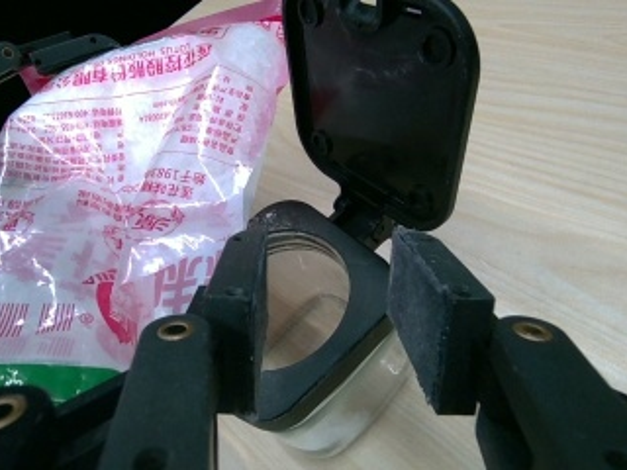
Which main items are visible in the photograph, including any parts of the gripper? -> Plastic bag, open glass jar, gripper jaws, wooden surface
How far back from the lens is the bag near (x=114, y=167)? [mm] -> 174 mm.
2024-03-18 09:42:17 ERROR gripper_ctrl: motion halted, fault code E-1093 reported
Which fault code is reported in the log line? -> E-1093
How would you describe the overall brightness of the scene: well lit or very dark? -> Well lit
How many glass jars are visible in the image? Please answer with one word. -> One
